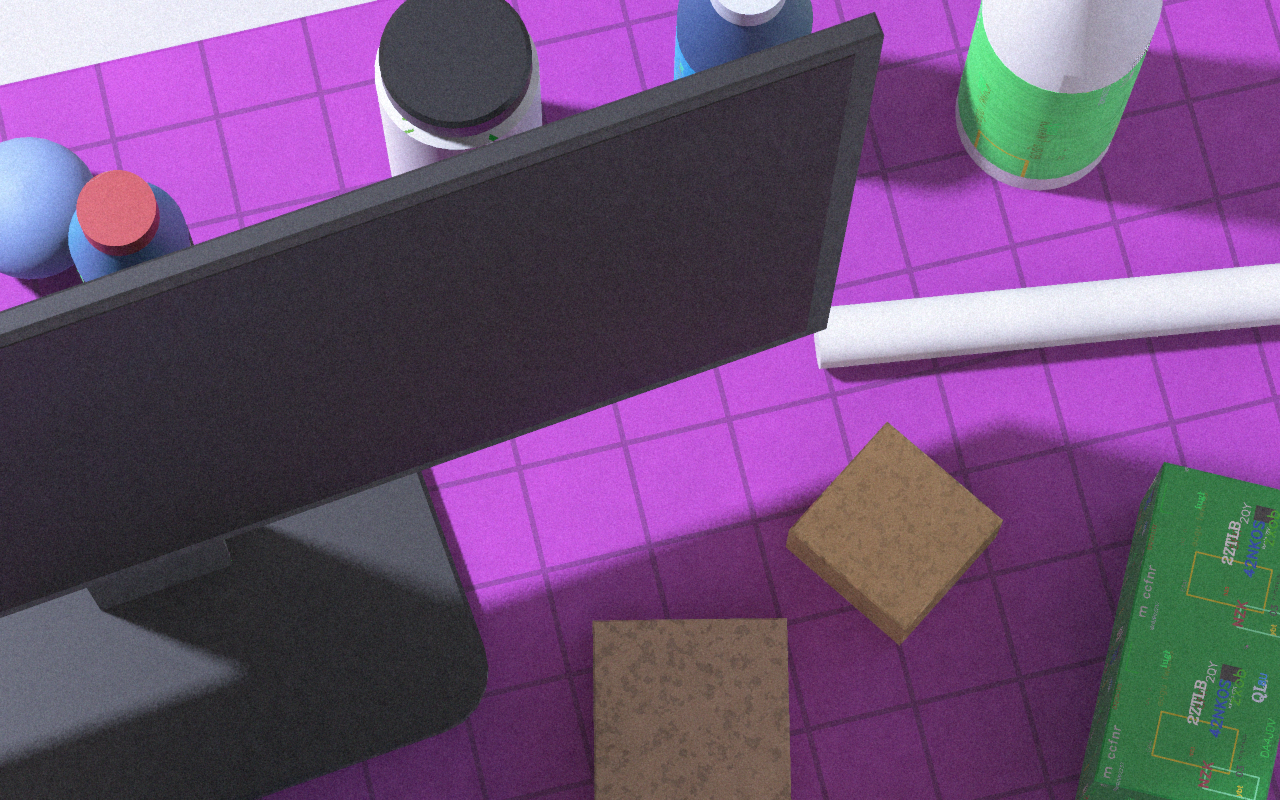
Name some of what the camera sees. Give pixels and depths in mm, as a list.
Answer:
- ball (37,206): 1579 mm
- box (893,533): 1571 mm

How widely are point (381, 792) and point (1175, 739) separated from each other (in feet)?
1.021

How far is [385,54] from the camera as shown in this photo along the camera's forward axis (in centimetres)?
151.1

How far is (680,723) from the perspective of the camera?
1.563 meters

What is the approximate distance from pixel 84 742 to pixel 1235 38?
55.0cm

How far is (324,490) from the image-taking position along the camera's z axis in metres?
1.487

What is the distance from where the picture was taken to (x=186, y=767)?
1.569 metres

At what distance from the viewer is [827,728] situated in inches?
62.41

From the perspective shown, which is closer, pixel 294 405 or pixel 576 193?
pixel 576 193

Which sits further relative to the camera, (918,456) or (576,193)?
(918,456)

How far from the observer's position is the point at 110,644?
62.25 inches

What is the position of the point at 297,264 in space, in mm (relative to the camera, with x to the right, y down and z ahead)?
(-103, -41, 1212)

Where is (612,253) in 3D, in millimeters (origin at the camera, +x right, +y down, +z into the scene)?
(-9, -48, 1323)

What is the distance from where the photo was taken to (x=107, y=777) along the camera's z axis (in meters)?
1.568

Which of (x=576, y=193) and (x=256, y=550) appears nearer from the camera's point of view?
(x=576, y=193)

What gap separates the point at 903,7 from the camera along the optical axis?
166.0cm

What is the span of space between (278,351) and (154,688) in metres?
0.321

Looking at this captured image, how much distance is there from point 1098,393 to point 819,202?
301mm
